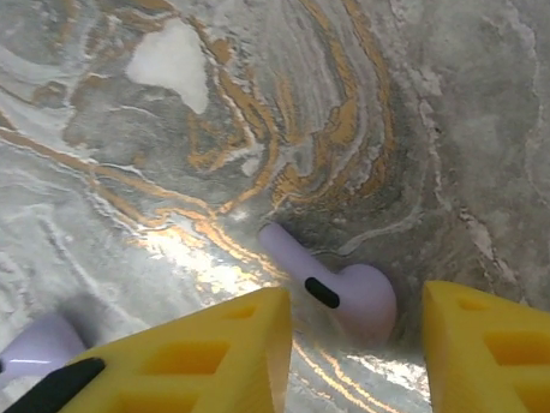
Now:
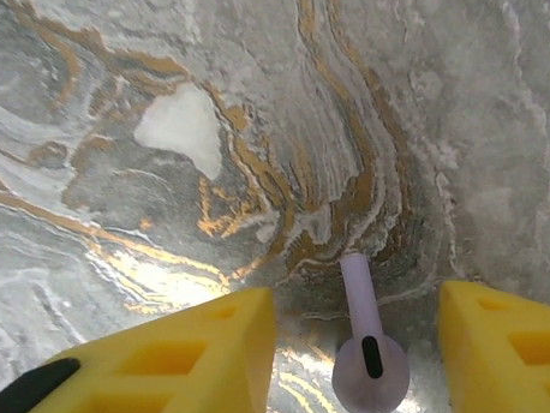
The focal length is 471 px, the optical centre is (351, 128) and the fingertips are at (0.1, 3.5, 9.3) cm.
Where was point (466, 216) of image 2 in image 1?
[451, 145]
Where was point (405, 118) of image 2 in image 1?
[386, 44]
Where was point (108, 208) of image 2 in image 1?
[104, 144]
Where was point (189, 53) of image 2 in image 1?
out of view
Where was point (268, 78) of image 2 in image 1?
[250, 10]
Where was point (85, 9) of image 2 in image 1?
out of view
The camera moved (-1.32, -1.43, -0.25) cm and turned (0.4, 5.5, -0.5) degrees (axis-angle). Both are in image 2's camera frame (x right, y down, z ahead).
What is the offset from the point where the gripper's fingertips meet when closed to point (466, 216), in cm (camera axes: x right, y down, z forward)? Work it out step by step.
Same point in image 1: (451, 145)
Lens distortion: small
Corrected for the turn = (451, 145) rotated by (-0.4, -5.5, 0.5) degrees = (404, 149)
Shift in y = 149 - 216 = -67 px
Pixels from centre = 149 - 128 = 21 px
Depth = (focal length · move down - pixels from centre · move ahead) / shift = (471 · (-1.43) - 21 · (-0.25)) / (-67) = (-673.53 - (-5.25)) / (-67) = -668.28 / (-67) = 10.0 cm
Right of the camera = (x - centre x) · depth / focal length = (466 - 351) · 10.0 / 471 = 2.4 cm
Down from the camera = (y - centre y) · depth / focal length = (216 - 128) · 10.0 / 471 = 1.9 cm
From the fingertips = (right, down, depth) - fingertips = (2.4, 1.9, 10.0) - (0.1, 3.5, 9.3) = (2.3, -1.6, 0.7) cm
Between the fingers? maybe
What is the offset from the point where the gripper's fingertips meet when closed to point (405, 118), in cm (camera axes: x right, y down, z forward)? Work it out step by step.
Same point in image 1: (386, 44)
Lens distortion: small
Corrected for the turn = (386, 44) rotated by (-0.4, -5.5, 0.5) degrees = (341, 48)
Shift in y = 48 - 118 = -70 px
Pixels from centre = 48 - 128 = -80 px
Depth = (focal length · move down - pixels from centre · move ahead) / shift = (471 · (-1.43) - (-80) · (-0.25)) / (-70) = (-673.53 - 20) / (-70) = -693.53 / (-70) = 9.9 cm
Right of the camera = (x - centre x) · depth / focal length = (405 - 351) · 9.9 / 471 = 1.1 cm
Down from the camera = (y - centre y) · depth / focal length = (118 - 128) · 9.9 / 471 = -0.2 cm
From the fingertips = (right, down, depth) - fingertips = (1.1, -0.2, 9.9) - (0.1, 3.5, 9.3) = (1.0, -3.7, 0.6) cm
Between the fingers? no
